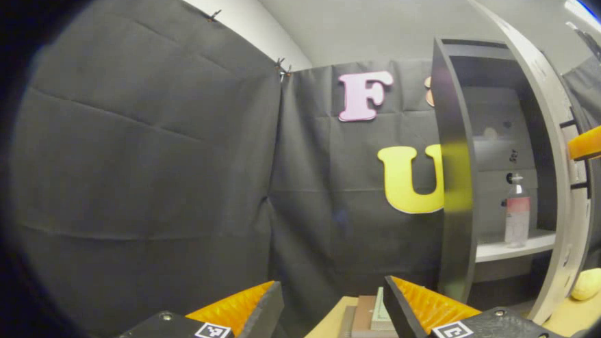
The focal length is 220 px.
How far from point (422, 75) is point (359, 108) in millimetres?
437

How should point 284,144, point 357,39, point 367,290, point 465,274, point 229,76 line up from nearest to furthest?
point 465,274 < point 367,290 < point 229,76 < point 284,144 < point 357,39

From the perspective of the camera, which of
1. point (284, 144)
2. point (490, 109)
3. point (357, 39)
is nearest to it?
point (490, 109)

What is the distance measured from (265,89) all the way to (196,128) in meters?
0.57

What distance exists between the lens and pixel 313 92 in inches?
46.26

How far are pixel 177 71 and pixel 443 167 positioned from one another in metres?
1.07

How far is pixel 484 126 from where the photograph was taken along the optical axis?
23.66 inches

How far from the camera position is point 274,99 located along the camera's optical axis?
123.3 centimetres

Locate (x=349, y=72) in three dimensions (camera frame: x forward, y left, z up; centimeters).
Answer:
(114.0, -26.6, 63.9)

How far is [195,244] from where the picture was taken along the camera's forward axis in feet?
2.22

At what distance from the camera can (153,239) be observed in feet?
1.79

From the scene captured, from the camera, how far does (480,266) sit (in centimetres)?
49.4

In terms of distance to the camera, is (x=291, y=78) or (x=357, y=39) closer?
(x=291, y=78)

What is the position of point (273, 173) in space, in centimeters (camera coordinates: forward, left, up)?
(108.6, 13.6, -2.5)

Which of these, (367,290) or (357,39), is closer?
(367,290)

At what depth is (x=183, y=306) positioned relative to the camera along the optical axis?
541mm

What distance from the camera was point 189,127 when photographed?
73.5cm

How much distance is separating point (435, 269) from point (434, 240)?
5.90 inches

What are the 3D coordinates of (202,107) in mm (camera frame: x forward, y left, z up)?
(794, 401, 277)

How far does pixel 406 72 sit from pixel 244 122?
92.0cm

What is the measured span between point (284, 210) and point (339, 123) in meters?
0.55

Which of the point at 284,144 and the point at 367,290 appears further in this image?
the point at 284,144

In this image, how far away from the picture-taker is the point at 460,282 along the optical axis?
0.35 metres
